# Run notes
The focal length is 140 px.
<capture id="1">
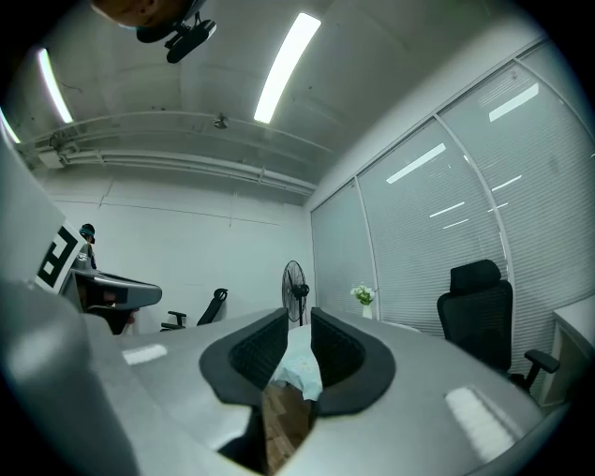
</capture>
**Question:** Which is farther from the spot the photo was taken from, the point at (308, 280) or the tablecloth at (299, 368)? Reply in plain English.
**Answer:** The point at (308, 280) sits farther back.

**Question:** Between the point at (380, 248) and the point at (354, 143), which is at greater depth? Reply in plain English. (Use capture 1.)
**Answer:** The point at (354, 143).

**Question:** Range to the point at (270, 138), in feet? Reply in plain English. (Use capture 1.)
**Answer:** Its depth is about 7.4 ft.

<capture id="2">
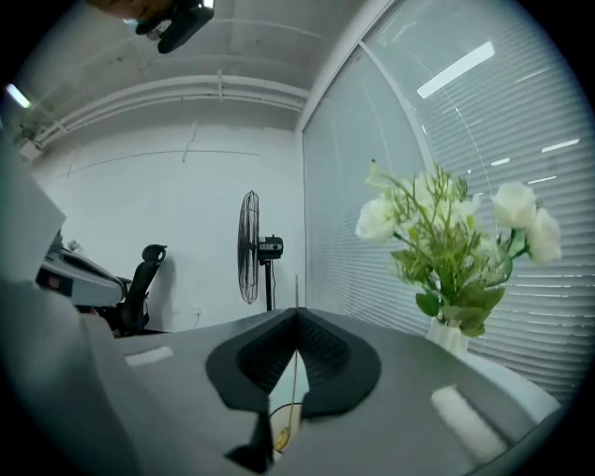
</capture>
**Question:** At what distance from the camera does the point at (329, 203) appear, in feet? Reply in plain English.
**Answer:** 3.2 ft, roughly.

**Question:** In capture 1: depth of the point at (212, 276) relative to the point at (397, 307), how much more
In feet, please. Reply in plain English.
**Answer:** Just about 2.6 ft.

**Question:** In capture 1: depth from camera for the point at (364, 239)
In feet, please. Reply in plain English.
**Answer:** It's 4.9 ft away.

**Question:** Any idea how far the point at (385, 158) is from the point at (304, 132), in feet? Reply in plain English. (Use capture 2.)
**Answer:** About 4.3 ft, straight-line.

